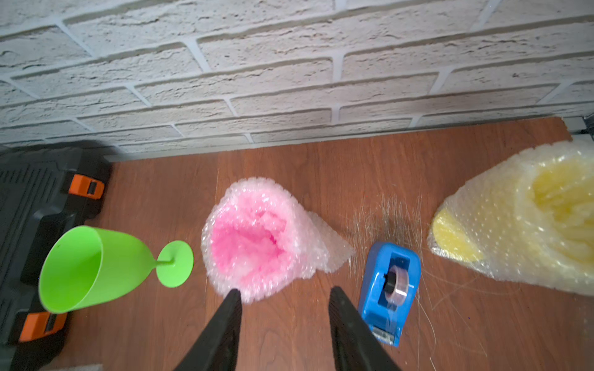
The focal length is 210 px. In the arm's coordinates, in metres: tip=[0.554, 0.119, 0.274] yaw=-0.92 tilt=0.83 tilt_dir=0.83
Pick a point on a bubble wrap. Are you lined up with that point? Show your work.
Bubble wrap: pixel (269, 242)
Spot straight below the gripper: (318, 274)
Error right in the picture ≈ -0.039 m
Error up in the picture ≈ 0.033 m
Picture right, in the arm's axes = (cos(yaw), sin(yaw)) = (cos(-0.92), sin(-0.92)) = (0.606, -0.796)
Picture up, in the arm's axes = (-sin(yaw), cos(yaw)) = (0.796, 0.606)
Move = error right * picture right + error up * picture up = -0.039 * (0.606, -0.796) + 0.033 * (0.796, 0.606) = (0.003, 0.051) m
Goal = tip + move = (0.554, 0.119) + (0.003, 0.051) = (0.557, 0.170) m
Length of the move = sqrt(0.003^2 + 0.051^2) = 0.051 m
Lined up (within 0.02 m)? 0.051 >= 0.02, so no
